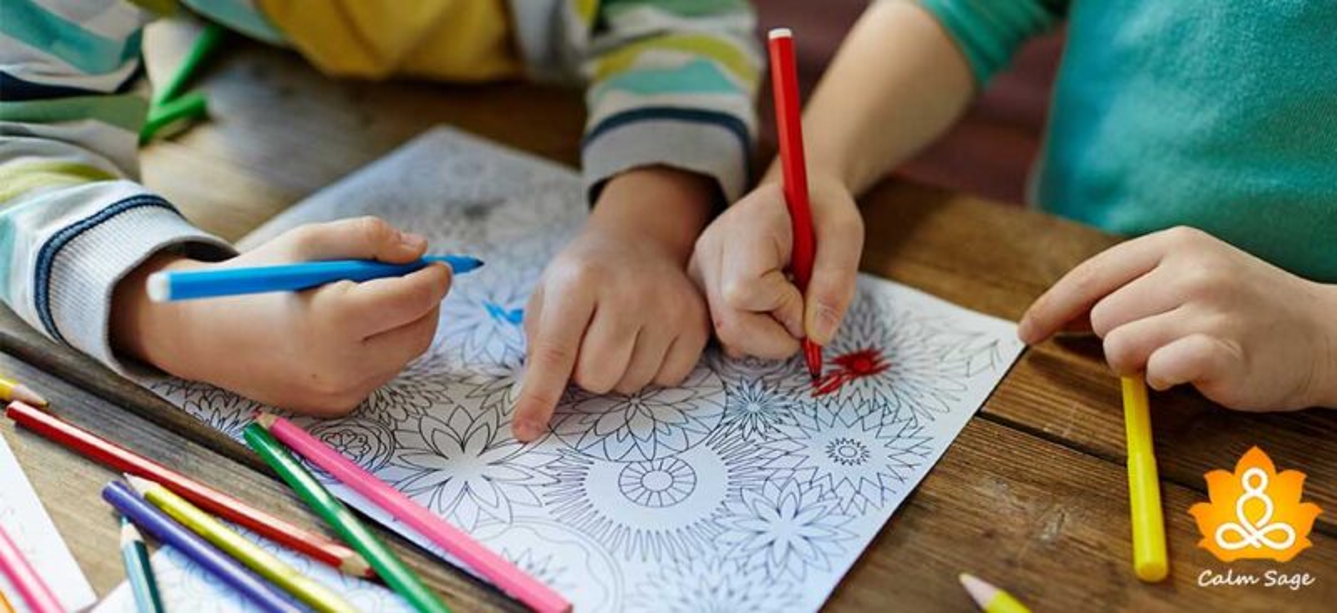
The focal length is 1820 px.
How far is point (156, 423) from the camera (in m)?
0.781
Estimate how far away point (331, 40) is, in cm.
98.6
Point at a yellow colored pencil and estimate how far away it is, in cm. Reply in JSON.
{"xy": [1143, 485], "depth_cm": 74.0}
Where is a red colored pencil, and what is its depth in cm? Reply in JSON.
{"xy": [794, 172], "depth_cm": 80.9}
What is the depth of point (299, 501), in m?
0.741
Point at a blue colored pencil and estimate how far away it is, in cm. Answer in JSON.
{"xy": [286, 276], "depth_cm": 74.4}
